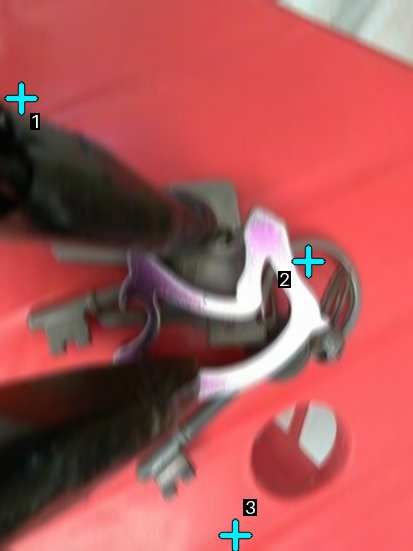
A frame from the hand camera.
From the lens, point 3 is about 11.8 cm away.
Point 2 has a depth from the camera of 12.0 cm.
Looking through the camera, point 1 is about 11.0 cm away.
